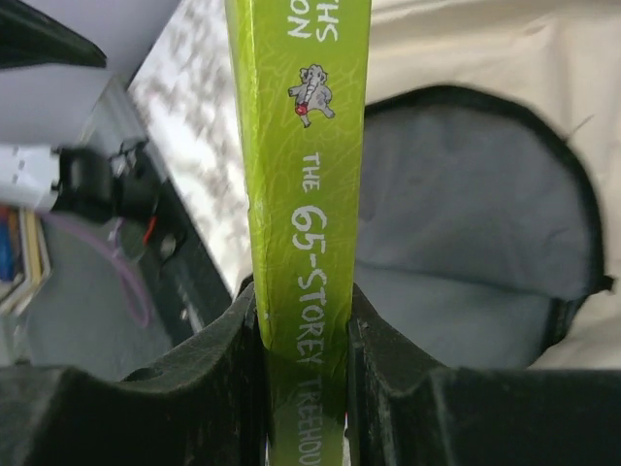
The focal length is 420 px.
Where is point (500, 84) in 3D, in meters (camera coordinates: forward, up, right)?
(0.298, 0.107, 0.137)

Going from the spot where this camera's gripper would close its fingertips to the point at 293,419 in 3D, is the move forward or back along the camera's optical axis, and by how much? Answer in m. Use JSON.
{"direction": "back", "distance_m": 0.036}

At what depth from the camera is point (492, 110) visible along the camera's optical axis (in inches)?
10.99

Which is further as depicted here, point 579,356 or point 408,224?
point 408,224

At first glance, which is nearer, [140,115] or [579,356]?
[579,356]

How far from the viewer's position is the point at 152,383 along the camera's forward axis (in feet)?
0.207

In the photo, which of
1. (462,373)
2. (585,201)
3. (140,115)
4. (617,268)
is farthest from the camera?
(140,115)

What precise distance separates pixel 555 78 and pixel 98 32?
70.3 centimetres

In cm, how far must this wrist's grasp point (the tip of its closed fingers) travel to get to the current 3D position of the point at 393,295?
21.9

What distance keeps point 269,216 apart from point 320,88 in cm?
2.8

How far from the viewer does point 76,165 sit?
0.534m

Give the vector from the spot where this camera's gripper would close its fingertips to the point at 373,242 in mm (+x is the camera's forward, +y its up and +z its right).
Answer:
(197, 12, 52)

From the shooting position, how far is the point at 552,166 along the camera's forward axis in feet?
0.887

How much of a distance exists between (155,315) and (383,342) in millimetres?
581

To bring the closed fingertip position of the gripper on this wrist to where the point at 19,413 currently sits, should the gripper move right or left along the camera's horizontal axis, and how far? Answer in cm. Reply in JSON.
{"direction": "left", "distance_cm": 2.2}

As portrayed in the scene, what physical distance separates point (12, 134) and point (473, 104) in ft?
2.625

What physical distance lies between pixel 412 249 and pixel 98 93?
0.704m

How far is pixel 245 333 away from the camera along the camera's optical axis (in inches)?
3.84

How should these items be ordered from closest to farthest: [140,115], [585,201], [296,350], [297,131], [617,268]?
[297,131] < [296,350] < [585,201] < [617,268] < [140,115]

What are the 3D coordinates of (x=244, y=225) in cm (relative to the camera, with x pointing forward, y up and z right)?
(52.6, 0.9, -8.2)

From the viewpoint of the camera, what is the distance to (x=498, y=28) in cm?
29.8

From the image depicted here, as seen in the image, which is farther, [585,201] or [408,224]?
[408,224]

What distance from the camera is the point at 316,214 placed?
0.302 ft

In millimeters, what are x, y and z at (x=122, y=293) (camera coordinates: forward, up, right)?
(666, -95, -294)

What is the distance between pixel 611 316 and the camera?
28.6 cm

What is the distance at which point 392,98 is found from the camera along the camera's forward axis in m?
0.321

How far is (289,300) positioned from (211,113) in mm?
542
